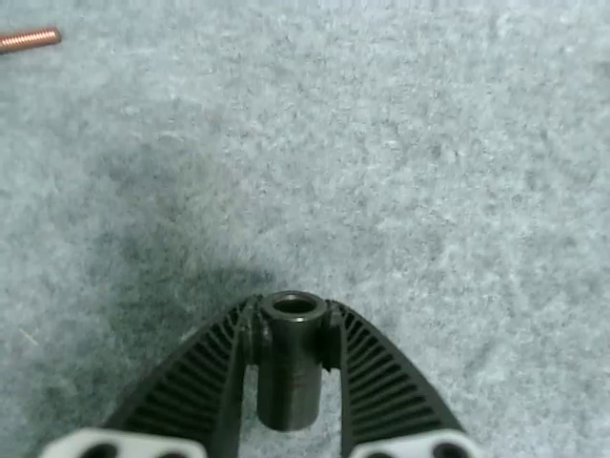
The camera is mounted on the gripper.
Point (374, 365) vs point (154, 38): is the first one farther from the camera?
nope
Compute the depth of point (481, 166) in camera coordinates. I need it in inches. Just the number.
8.0
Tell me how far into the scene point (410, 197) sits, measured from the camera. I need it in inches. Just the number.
7.7
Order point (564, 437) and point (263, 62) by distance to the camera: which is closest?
point (564, 437)
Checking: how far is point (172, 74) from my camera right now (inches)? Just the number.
8.8
